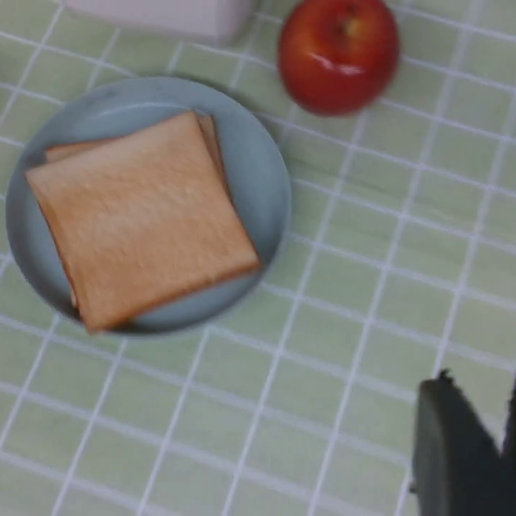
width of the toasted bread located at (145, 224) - 11.0 cm
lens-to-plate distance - 45.5 cm
